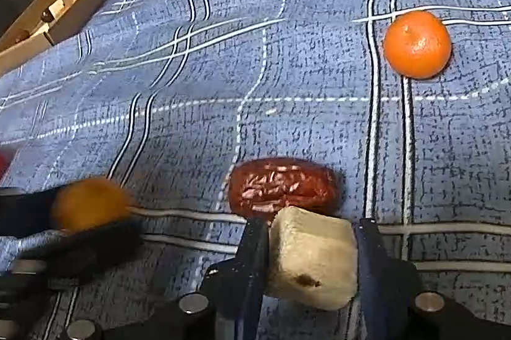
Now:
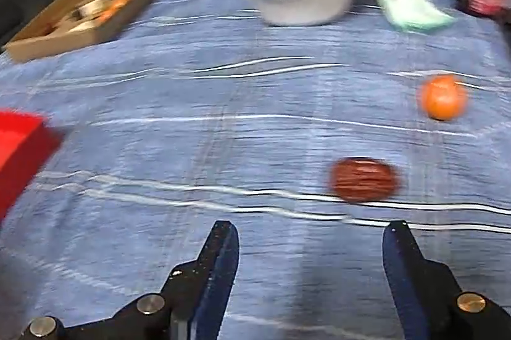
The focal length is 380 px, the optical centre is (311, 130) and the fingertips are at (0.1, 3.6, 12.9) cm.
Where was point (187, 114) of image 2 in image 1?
[112, 114]
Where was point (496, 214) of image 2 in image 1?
[502, 237]
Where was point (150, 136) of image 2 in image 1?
[75, 146]
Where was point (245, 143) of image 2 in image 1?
[160, 144]
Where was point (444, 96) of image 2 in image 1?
[419, 42]
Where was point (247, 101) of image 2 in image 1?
[172, 88]
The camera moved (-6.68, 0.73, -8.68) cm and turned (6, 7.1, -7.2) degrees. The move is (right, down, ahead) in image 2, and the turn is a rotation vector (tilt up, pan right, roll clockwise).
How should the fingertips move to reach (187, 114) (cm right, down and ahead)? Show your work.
In image 1: (112, 114)
Lens distortion: too large to triangulate
Depth by eye ≈ 31.9 cm
Right of the camera ≈ -10.7 cm
Down from the camera ≈ -1.4 cm
Offset = (right, down, depth) − fingertips = (-10.7, -1.4, 31.9) − (0.1, 3.6, 12.9) = (-10.8, -5.0, 19.0) cm
Between the fingers? no
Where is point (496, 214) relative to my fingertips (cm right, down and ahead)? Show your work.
In image 1: (502, 237)
Lens distortion: noticeable, but triangulation still works here
Corrected for the turn = (502, 237) rotated by (-6, -7.1, 7.2) degrees = (435, 295)
Shift in y = 295 − 214 = 81 px
Pixels from centre = 295 − 130 = 165 px
Depth = (focal length × move down − pixels from centre × move ahead) / shift = (380 × 0.73 − 165 × (-8.68)) / 81 = (277.4 − (-1432.2)) / 81 = 1709.6 / 81 = 21.1 cm
Right of the camera ≈ 11.5 cm
Down from the camera ≈ 5.2 cm
Offset = (right, down, depth) − fingertips = (11.5, 5.2, 21.1) − (0.1, 3.6, 12.9) = (11.4, 1.6, 8.2) cm
Between the fingers? no
